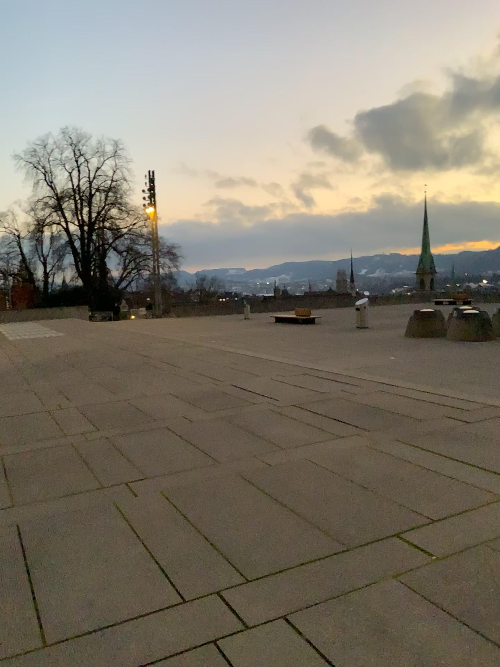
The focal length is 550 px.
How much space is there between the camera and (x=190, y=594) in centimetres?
315

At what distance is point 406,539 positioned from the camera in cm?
367

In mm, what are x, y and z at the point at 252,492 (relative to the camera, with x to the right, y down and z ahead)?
(31, 1381, 4605)

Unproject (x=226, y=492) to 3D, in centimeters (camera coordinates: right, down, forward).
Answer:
(-19, 139, 463)

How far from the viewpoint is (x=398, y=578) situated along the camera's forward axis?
320cm

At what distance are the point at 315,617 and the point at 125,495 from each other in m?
2.29

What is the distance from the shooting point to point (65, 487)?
489 centimetres

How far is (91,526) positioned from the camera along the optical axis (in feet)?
13.5

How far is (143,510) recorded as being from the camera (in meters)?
4.36

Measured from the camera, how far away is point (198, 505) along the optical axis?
441 centimetres

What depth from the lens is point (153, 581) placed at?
332cm

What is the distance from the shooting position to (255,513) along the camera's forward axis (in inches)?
165

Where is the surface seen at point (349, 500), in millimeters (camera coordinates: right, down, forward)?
(781, 1359, 4328)

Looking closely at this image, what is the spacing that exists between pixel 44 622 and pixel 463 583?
2.30m
